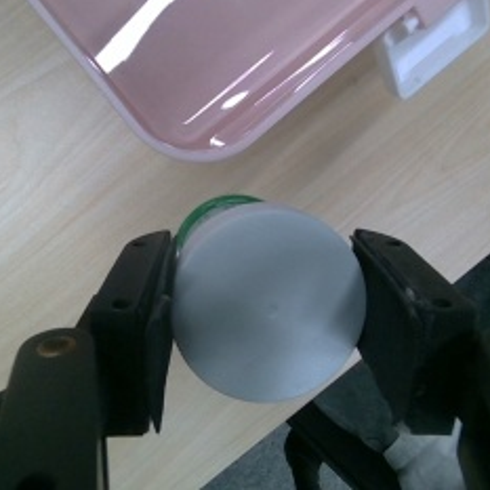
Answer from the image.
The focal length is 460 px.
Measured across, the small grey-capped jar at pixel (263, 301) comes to 0.039 m.
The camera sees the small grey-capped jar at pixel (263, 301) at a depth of 0.091 m.
